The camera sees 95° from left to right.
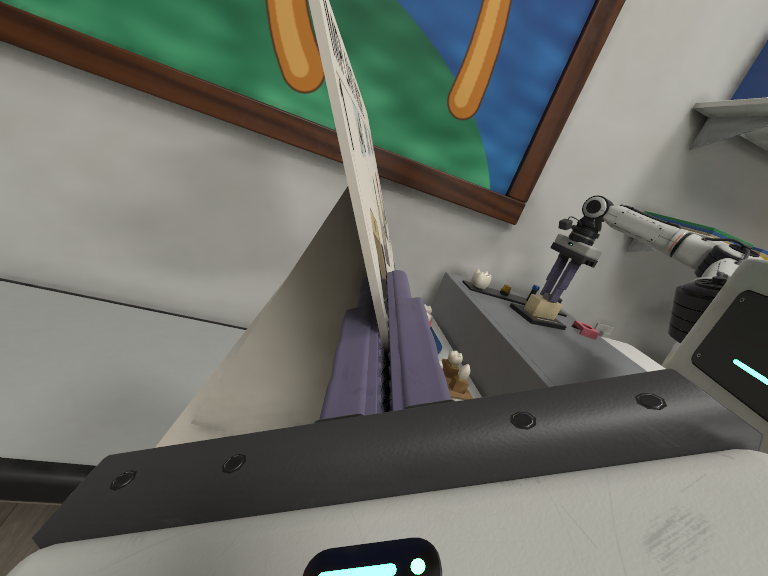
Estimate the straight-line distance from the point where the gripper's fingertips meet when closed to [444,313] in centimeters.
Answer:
92.9

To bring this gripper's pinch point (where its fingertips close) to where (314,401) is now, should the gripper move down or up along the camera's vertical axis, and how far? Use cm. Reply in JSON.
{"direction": "down", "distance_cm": 7.8}

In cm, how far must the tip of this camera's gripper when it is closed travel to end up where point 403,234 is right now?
93.0

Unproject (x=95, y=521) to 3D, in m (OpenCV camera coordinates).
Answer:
(-0.053, 0.043, 0.065)

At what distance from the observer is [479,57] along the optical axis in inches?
36.84

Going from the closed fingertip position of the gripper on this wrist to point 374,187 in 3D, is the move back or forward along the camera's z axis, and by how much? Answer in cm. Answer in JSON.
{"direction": "forward", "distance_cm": 5.9}

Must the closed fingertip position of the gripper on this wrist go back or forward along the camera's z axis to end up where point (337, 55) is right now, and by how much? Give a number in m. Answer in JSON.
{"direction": "back", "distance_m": 0.079}

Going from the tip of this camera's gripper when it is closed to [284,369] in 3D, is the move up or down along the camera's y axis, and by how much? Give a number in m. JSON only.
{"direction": "down", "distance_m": 0.053}

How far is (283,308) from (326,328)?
0.030 metres

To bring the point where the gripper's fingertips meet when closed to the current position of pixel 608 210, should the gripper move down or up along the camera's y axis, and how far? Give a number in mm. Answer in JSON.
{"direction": "up", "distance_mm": 197}

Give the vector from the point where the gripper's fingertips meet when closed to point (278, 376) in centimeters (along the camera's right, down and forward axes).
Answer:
(-7.4, 5.8, 3.1)

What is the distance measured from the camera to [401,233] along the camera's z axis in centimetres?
111.8

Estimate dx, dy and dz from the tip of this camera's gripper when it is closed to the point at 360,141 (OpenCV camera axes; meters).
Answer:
(-0.014, -0.078, -0.025)

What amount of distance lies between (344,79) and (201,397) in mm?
253

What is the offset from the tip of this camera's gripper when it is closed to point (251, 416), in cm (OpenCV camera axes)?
(-9.7, 9.0, 4.3)

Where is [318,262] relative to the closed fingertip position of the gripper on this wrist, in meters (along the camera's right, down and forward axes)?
(-0.041, -0.017, 0.003)

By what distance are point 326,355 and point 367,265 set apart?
12.5 centimetres

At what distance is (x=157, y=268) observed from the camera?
1034 millimetres

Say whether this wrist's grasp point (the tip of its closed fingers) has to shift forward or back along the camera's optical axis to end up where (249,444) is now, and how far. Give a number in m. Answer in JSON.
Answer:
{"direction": "back", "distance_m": 0.132}

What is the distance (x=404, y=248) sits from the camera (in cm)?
114.0
